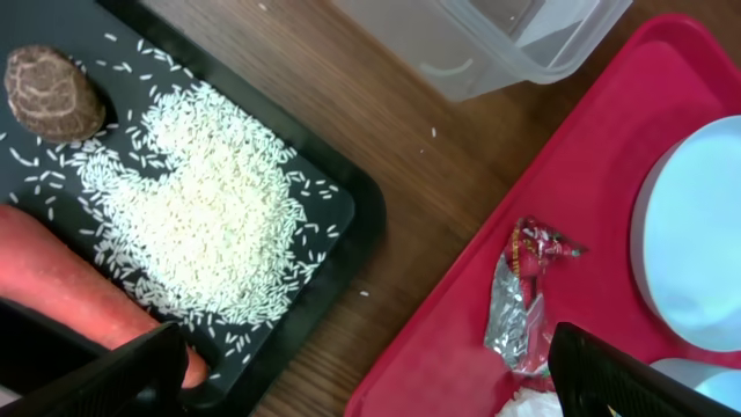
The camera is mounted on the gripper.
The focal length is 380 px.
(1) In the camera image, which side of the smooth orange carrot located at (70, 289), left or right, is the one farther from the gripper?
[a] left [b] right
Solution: a
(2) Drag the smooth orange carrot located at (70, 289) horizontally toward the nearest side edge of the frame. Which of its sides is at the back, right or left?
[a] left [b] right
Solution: b
